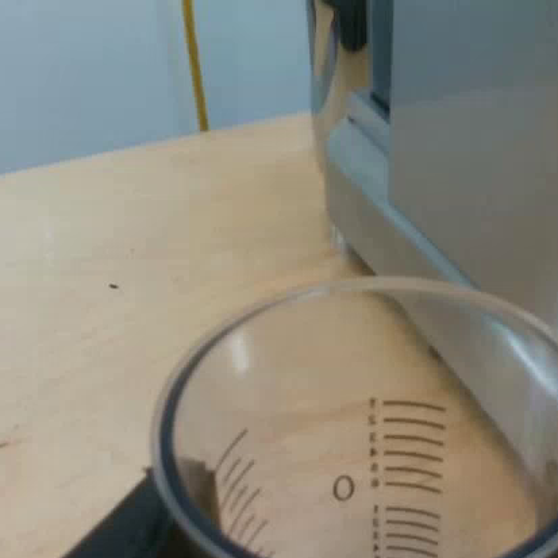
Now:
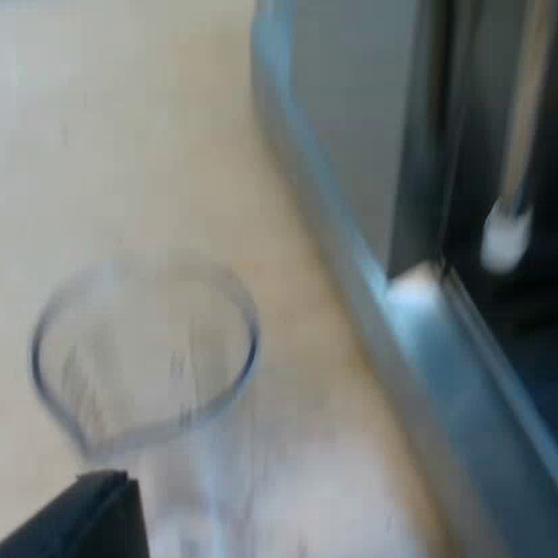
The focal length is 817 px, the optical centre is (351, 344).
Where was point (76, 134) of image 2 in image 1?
[119, 270]
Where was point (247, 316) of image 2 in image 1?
hidden
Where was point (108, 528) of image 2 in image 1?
on the gripper
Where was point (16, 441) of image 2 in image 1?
out of view
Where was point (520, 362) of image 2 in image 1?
out of view
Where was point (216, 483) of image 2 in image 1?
out of view
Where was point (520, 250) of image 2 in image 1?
out of view
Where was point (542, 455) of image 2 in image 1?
out of view
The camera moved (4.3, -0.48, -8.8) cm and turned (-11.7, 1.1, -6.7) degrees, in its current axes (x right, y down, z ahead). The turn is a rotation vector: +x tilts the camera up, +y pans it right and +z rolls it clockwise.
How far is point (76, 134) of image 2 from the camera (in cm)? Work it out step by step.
Match in image 1: (119, 270)
Lens distortion: small
With the camera's turn undone = (119, 270) rotated by (11.7, -1.1, 6.7) degrees = (112, 66)
Disparity in y = 66 - 134 = -68 px
Pixels from centre = 66 - 344 = -278 px
Depth = (focal length × move down - pixels from centre × move ahead) / disparity = (817 × (-0.48) - (-278) × (-8.8)) / (-68) = (-392.16 - 2446.4) / (-68) = -2838.56 / (-68) = 41.7 cm
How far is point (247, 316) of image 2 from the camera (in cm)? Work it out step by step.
Match in image 1: hidden, so can't triangulate
Estimated depth ≈ 34.9 cm
